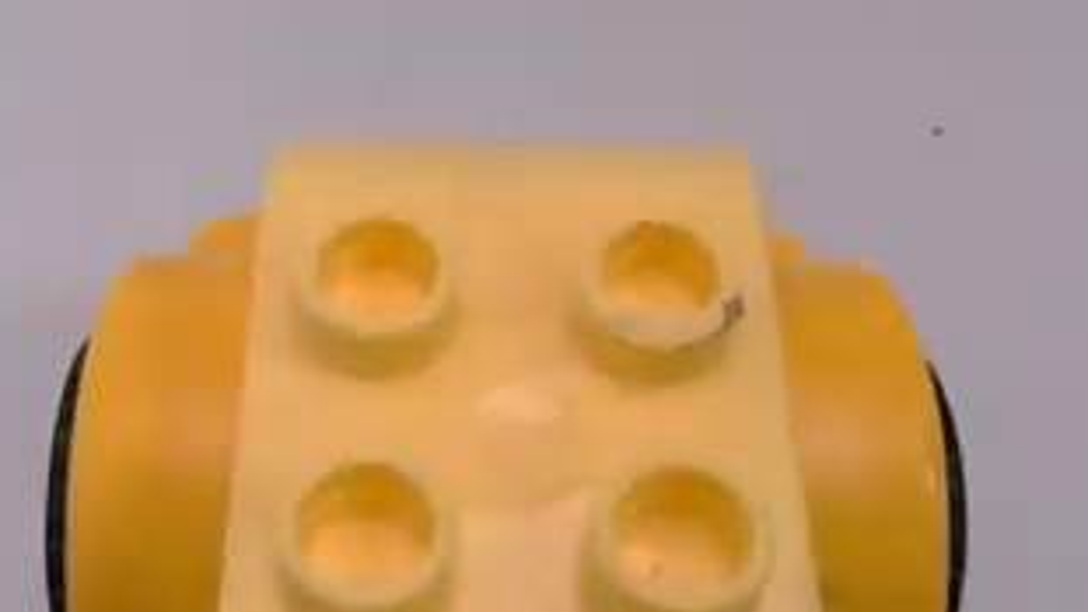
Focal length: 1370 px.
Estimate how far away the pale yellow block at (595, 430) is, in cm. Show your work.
Actual span: about 3.1 cm
Opposite edges: (239, 430), (788, 430)
Span in pixels = 788 - 239 = 549 px
Depth = focal length * actual span / span in pixels = 1370 * 3.1 / 549 = 7.7 cm
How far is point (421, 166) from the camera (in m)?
0.089
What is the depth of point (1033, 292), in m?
0.132
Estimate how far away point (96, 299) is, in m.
0.130
